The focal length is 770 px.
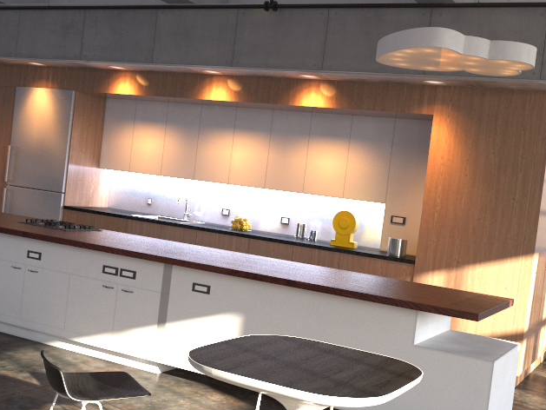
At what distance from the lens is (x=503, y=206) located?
691 centimetres

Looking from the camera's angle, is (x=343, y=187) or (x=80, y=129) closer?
(x=343, y=187)

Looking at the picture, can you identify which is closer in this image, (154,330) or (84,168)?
(154,330)

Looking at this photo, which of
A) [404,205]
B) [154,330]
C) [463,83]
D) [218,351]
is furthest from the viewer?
[404,205]

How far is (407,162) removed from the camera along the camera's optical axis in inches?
312

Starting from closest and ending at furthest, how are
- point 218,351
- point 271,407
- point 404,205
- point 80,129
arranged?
point 218,351 → point 271,407 → point 404,205 → point 80,129

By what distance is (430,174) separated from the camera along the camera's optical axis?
285 inches

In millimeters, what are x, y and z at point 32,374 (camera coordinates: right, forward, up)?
(-1785, 5750, -1263)

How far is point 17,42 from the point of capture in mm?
9161

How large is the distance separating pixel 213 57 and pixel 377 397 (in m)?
5.75

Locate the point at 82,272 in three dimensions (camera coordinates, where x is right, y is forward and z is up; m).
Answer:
(-1.60, 6.48, -0.57)

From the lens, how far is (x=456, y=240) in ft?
23.3

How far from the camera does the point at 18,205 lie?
9.67m

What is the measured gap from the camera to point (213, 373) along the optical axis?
2.76 meters

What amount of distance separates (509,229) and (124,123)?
504cm

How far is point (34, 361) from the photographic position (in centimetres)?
611

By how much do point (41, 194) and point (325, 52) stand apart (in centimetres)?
423

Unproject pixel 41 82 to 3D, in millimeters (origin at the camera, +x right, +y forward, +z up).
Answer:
(-2873, 9632, 1511)

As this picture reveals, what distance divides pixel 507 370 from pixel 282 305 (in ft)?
5.39

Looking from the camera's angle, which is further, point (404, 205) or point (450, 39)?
point (404, 205)

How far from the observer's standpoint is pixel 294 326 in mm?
5531

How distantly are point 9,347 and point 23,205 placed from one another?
11.5ft

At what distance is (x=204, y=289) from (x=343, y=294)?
121cm
